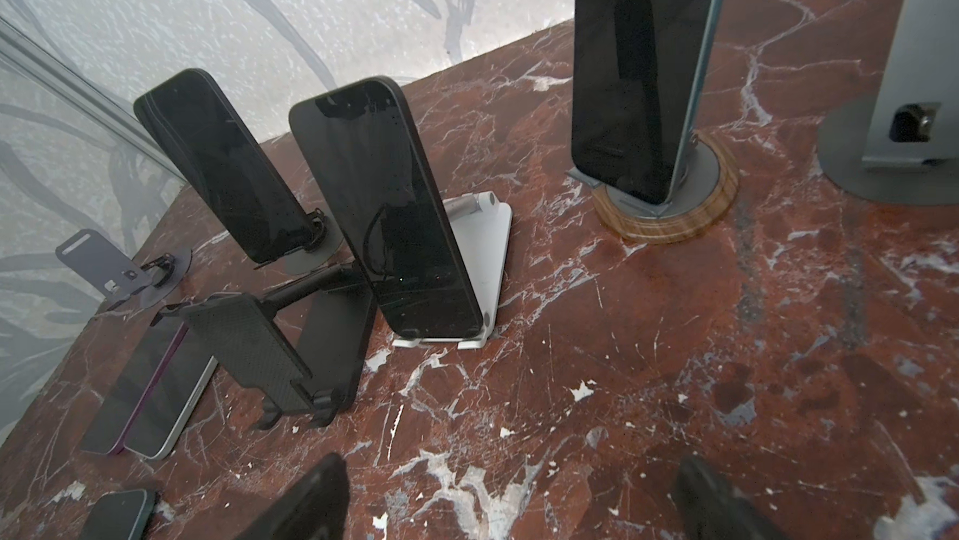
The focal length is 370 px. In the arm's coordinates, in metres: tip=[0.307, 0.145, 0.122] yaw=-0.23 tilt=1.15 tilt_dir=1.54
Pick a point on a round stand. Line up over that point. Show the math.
Round stand: at (702, 199)
Going straight down, the gripper lands at: (597, 508)
Offset right in the picture: about 0.092 m
Offset up in the picture: about 0.149 m
Picture right, in the arm's axes = (cos(yaw), sin(yaw)) = (cos(-0.23), sin(-0.23)) = (0.974, -0.228)
Picture up, in the arm's axes = (-sin(yaw), cos(yaw)) = (0.228, 0.974)
Move = offset right * picture right + offset up * picture up = 0.092 * (0.974, -0.228) + 0.149 * (0.228, 0.974) = (0.124, 0.124) m
Target = tip + move = (0.307, 0.145) + (0.124, 0.124) = (0.431, 0.269) m
Length of the move = sqrt(0.124^2 + 0.124^2) = 0.175 m
Lined up before moving (within 0.02 m)? 0.175 >= 0.02, so no
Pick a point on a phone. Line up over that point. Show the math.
Phone: at (355, 133)
Going straight down, the gripper lands at: (597, 508)
Offset right in the picture: about -0.069 m
Offset up in the picture: about 0.142 m
Picture right, in the arm's axes = (cos(yaw), sin(yaw)) = (cos(-0.23), sin(-0.23)) = (0.974, -0.228)
Picture up, in the arm's axes = (-sin(yaw), cos(yaw)) = (0.228, 0.974)
Move = offset right * picture right + offset up * picture up = -0.069 * (0.974, -0.228) + 0.142 * (0.228, 0.974) = (-0.035, 0.154) m
Target = tip + move = (0.307, 0.145) + (-0.035, 0.154) = (0.272, 0.299) m
Length of the move = sqrt((-0.035)^2 + 0.154^2) = 0.158 m
Lined up before moving (within 0.02 m)? 0.158 >= 0.02, so no
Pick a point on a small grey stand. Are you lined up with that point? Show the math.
Small grey stand: at (930, 142)
Going straight down, the gripper lands at: (597, 508)
Offset right in the picture: about 0.182 m
Offset up in the picture: about 0.125 m
Picture right, in the arm's axes = (cos(yaw), sin(yaw)) = (cos(-0.23), sin(-0.23)) = (0.974, -0.228)
Picture up, in the arm's axes = (-sin(yaw), cos(yaw)) = (0.228, 0.974)
Move = offset right * picture right + offset up * picture up = 0.182 * (0.974, -0.228) + 0.125 * (0.228, 0.974) = (0.206, 0.080) m
Target = tip + move = (0.307, 0.145) + (0.206, 0.080) = (0.513, 0.225) m
Length of the move = sqrt(0.206^2 + 0.080^2) = 0.221 m
Lined up (within 0.02 m)? 0.221 >= 0.02, so no
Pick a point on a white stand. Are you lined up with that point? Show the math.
White stand: at (482, 219)
Going straight down, the gripper lands at: (597, 508)
Offset right in the picture: about -0.060 m
Offset up in the picture: about 0.184 m
Picture right, in the arm's axes = (cos(yaw), sin(yaw)) = (cos(-0.23), sin(-0.23)) = (0.974, -0.228)
Picture up, in the arm's axes = (-sin(yaw), cos(yaw)) = (0.228, 0.974)
Move = offset right * picture right + offset up * picture up = -0.060 * (0.974, -0.228) + 0.184 * (0.228, 0.974) = (-0.016, 0.193) m
Target = tip + move = (0.307, 0.145) + (-0.016, 0.193) = (0.291, 0.338) m
Length of the move = sqrt((-0.016)^2 + 0.193^2) = 0.194 m
Lined up (within 0.02 m)? 0.194 >= 0.02, so no
